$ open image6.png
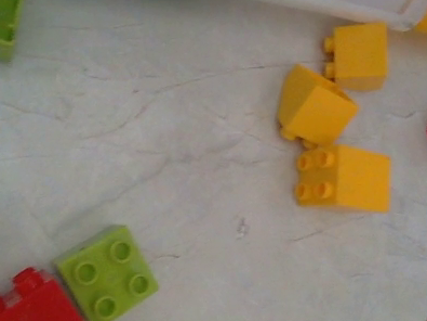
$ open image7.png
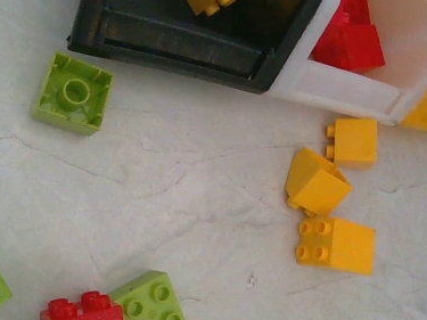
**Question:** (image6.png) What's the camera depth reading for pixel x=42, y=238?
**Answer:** Approx. 17.6 centimeters

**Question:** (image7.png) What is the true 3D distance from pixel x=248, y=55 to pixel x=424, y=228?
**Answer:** Approx. 23.5 centimeters

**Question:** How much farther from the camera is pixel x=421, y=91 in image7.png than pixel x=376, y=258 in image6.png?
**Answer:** 4.9 centimeters

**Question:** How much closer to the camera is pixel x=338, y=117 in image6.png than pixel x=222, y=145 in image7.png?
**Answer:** 5.6 centimeters

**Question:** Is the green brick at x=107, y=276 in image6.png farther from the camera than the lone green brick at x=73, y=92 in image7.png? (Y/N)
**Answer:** N

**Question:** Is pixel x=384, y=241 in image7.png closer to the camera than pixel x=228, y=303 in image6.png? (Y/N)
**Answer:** N

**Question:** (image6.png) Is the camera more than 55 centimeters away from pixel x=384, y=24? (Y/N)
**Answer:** N

